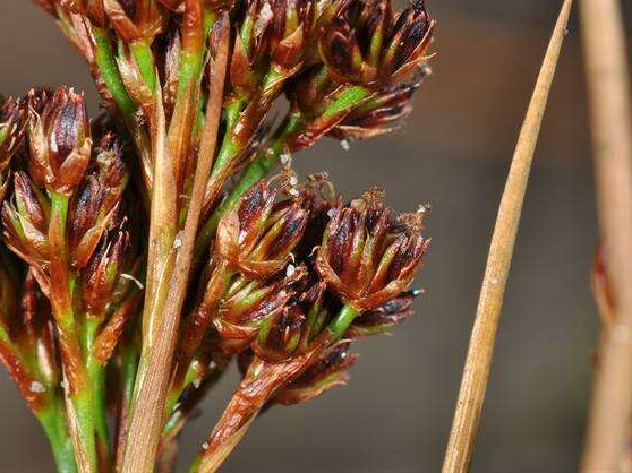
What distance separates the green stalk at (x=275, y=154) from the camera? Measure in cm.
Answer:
Roughly 4.9 cm.
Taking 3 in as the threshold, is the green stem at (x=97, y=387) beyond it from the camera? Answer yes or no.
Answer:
No.
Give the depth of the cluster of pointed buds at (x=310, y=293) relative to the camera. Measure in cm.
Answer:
Roughly 4.6 cm.
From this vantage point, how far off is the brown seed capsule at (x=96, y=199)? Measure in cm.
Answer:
Roughly 4.5 cm.
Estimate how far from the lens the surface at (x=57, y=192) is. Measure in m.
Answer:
Roughly 0.045 m.
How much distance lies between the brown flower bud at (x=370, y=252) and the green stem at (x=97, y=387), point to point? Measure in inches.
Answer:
Roughly 0.4 in.
